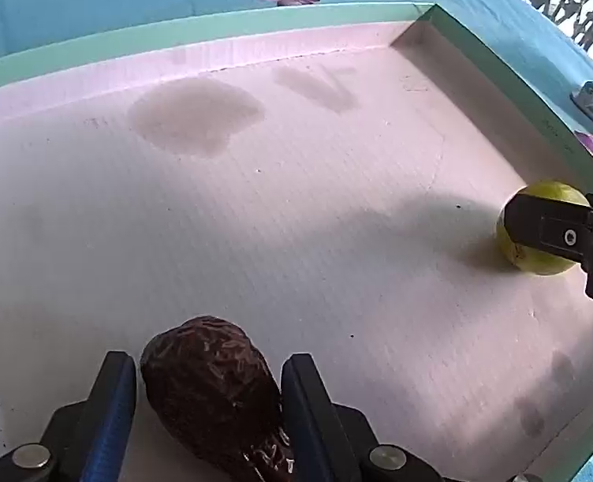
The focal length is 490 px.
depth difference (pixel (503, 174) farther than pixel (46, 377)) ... 11.1 centimeters.
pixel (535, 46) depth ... 35.6 centimeters.
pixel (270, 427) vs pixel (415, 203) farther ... Pixel (415, 203).
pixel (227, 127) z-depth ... 20.3 centimeters.
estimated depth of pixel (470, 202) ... 21.7 centimeters.
